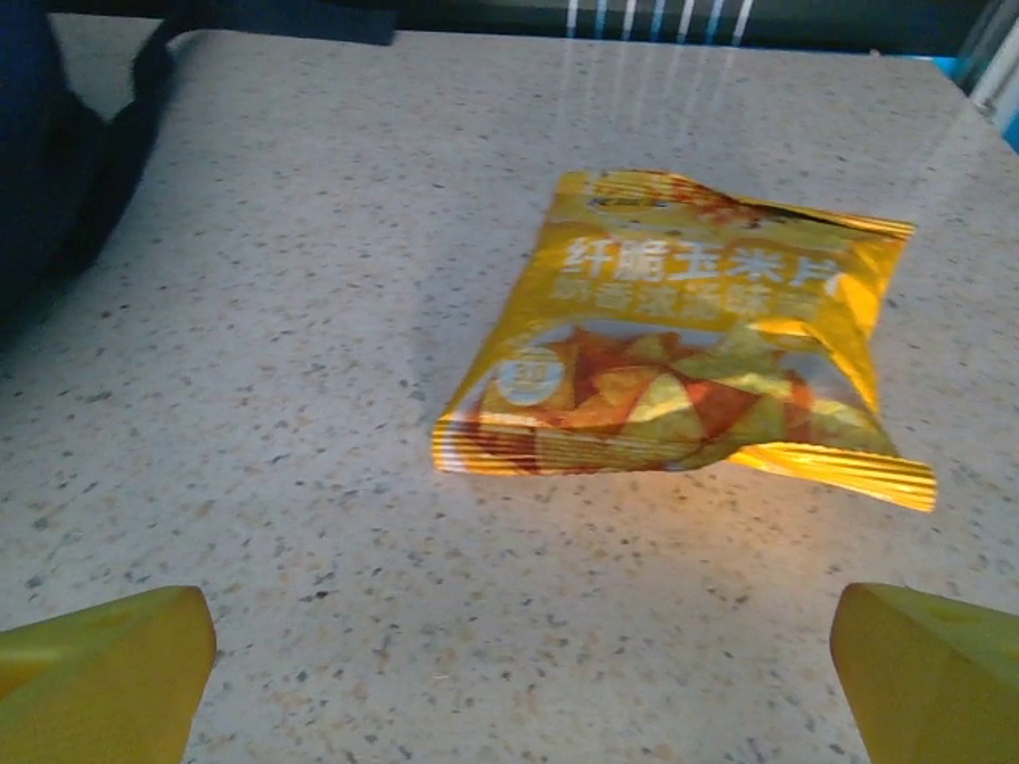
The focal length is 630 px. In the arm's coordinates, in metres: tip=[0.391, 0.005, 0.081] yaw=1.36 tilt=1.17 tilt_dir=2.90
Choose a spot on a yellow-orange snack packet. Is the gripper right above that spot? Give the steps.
Yellow-orange snack packet: at (685, 343)
Spot straight below the gripper: (502, 726)
Error right in the image ≈ 0.054 m
Error up in the image ≈ 0.097 m
Image right, in the arm's axes = (cos(yaw), sin(yaw)) = (cos(1.36), sin(1.36)) = (0.209, 0.978)
Image up, in the arm's axes = (-sin(yaw), cos(yaw)) = (-0.978, 0.209)
Move = error right · image right + error up · image up = 0.054 · (0.209, 0.978) + 0.097 · (-0.978, 0.209) = (-0.084, 0.073) m
Target = tip + move = (0.391, 0.005) + (-0.084, 0.073) = (0.307, 0.078) m
Distance to move = √((-0.084)² + 0.073²) = 0.111 m
Lined up (within 0.02 m)? 0.111 ≥ 0.02, so no
